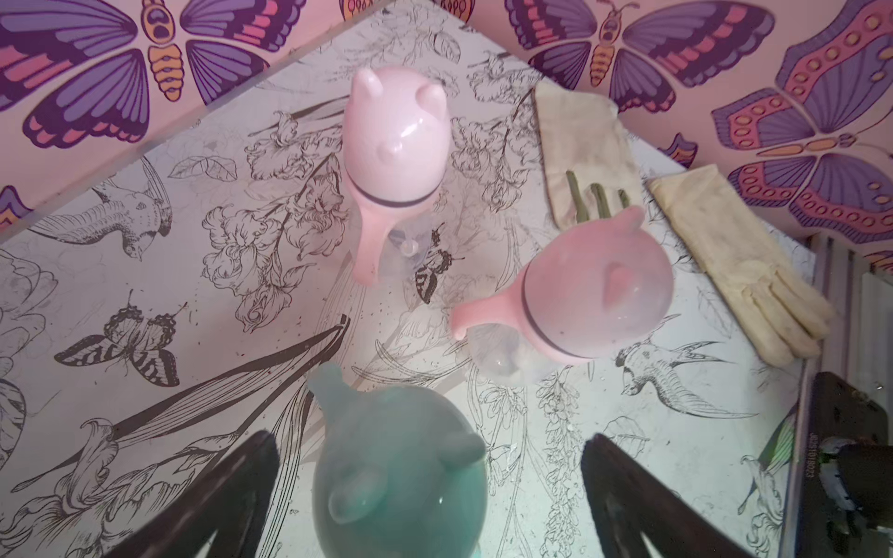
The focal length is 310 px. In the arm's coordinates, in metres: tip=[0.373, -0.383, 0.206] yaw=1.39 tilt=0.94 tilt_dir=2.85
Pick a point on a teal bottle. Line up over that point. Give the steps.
Teal bottle: at (396, 474)
Going straight down, the gripper lands at: (428, 449)
Offset right in the picture ≈ -0.011 m
Offset up in the picture ≈ -0.007 m
Picture right, in the arm's axes = (cos(yaw), sin(yaw)) = (cos(1.39), sin(1.39)) = (0.180, 0.984)
Picture up, in the arm's axes = (-sin(yaw), cos(yaw)) = (-0.984, 0.180)
Move = offset right · picture right + offset up · picture up = -0.011 · (0.180, 0.984) + (-0.007) · (-0.984, 0.180) = (0.005, -0.012) m
Goal = tip + move = (0.373, -0.383) + (0.005, -0.012) = (0.378, -0.395) m
Distance to move = √(0.005² + (-0.012)²) = 0.013 m
Lined up to begin with (within 0.02 m)? 0.013 < 0.02, so yes
